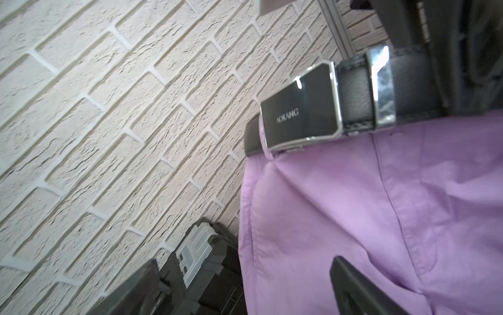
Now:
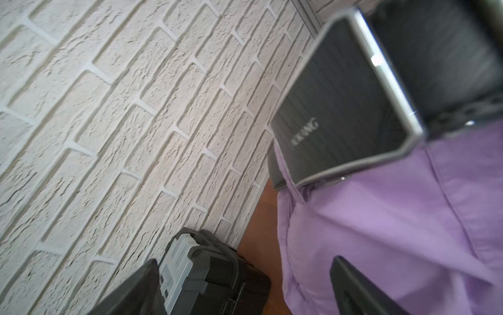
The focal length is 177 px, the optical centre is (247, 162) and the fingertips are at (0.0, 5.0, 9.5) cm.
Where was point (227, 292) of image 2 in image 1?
[237, 279]
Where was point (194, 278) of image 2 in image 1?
[212, 261]
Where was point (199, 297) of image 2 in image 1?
[214, 277]
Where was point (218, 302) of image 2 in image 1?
[229, 285]
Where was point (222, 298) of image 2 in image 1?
[232, 282]
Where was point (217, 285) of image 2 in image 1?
[231, 270]
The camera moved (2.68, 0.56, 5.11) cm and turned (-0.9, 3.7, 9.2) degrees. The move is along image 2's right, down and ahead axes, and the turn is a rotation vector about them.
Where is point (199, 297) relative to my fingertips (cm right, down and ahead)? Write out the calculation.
Same point in image 1: (214, 277)
Lens distortion: small
Without the rotation = (214, 277) rotated by (0.9, -3.7, -9.2) degrees = (221, 279)
Shift in x = 221 - 199 = 22 px
Pixels from centre = 221 - 247 = -26 px
Depth = (focal length * move right - pixels from centre * move ahead) / shift = (177 * 2.68 - (-26) * 5.11) / 22 = (474.36 - (-132.86)) / 22 = 607.22 / 22 = 27.6 cm
Right of the camera ≈ -7.5 cm
Down from the camera ≈ 19.8 cm
From the fingertips = (right, down, depth) - fingertips = (-7.5, 19.8, 27.6) - (0.0, 5.0, 9.5) = (-7.5, 14.8, 18.1) cm
Is that point where the fingertips would close? no
